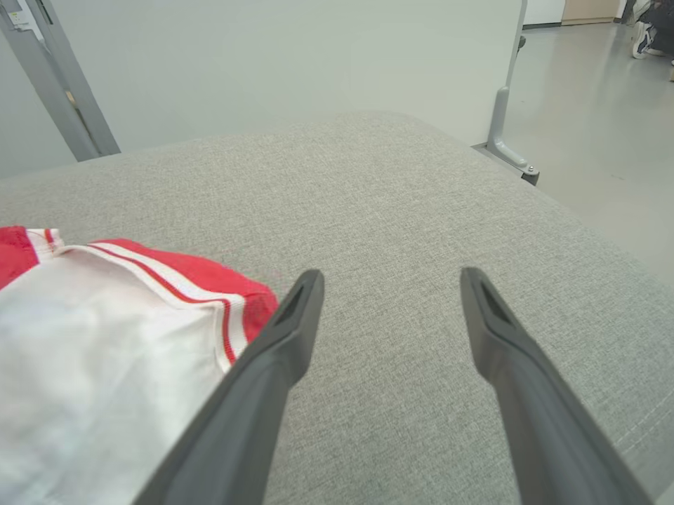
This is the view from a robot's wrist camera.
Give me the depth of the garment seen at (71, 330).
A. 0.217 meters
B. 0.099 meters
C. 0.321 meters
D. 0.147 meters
D.
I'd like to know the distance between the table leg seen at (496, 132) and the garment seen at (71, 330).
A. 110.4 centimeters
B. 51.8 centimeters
A.
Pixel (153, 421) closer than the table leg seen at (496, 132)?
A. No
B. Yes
B.
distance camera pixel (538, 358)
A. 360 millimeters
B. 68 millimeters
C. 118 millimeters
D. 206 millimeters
B.
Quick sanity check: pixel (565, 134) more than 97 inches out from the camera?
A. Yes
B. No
B.
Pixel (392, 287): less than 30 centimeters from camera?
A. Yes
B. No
A.
